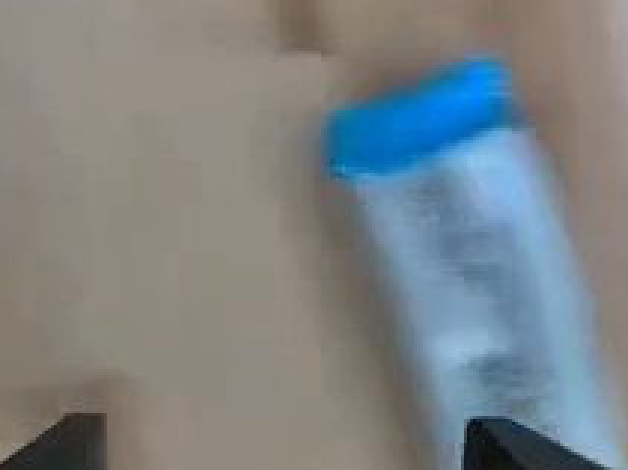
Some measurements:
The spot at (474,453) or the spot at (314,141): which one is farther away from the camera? the spot at (314,141)
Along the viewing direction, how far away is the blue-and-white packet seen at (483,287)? 6.4 inches
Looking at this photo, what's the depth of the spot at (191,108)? 6.1 inches
